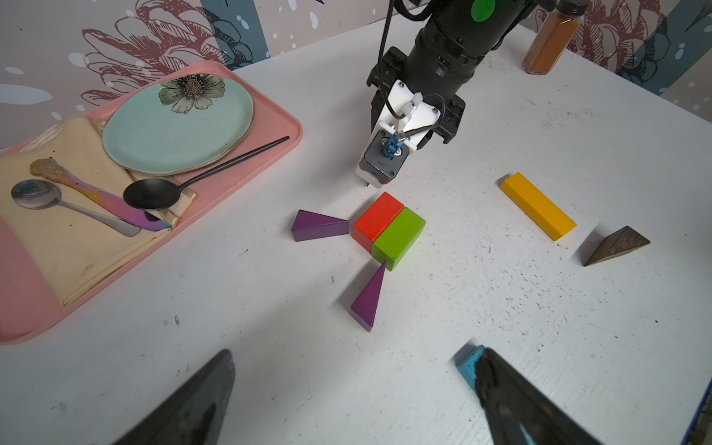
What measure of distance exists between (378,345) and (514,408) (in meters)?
0.183

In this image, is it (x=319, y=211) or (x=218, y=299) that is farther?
(x=319, y=211)

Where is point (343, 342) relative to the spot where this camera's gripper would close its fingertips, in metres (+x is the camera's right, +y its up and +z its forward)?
(-0.011, -0.064, 0.149)

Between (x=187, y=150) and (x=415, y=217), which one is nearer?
(x=415, y=217)

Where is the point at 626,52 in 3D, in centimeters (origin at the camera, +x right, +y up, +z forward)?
(56.0, 31.8, 51.3)

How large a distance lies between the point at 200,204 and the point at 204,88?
0.687 feet

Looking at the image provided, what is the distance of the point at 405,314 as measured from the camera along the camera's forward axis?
0.849 ft

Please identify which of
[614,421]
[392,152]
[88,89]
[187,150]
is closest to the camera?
[392,152]

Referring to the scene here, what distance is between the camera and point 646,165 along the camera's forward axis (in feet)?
1.226

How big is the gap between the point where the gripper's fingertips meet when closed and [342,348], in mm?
162

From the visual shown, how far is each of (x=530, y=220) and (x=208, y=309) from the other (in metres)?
0.389

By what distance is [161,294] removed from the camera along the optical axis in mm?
261

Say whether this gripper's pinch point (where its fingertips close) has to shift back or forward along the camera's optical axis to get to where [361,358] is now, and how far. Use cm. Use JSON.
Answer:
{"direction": "forward", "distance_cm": 14.3}

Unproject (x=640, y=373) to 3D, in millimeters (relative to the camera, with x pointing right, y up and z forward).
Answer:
(273, -140, 239)

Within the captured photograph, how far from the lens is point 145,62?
40.4cm

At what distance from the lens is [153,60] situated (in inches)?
16.09

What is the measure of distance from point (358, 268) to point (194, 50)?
1.496 feet

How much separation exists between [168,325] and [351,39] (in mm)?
562

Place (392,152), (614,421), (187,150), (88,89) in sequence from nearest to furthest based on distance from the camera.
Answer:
(392,152), (614,421), (187,150), (88,89)

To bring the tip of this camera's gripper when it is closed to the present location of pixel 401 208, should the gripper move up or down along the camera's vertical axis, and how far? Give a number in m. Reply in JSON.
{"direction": "up", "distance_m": 0.060}

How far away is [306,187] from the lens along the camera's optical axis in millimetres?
335

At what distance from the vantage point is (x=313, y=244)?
0.294 meters

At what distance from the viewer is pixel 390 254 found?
25.9 cm

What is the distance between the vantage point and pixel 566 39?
433 millimetres

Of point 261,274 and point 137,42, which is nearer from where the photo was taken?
point 261,274

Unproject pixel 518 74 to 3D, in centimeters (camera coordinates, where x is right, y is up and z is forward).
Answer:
(31.8, 25.9, 48.3)

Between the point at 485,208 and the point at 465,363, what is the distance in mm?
182
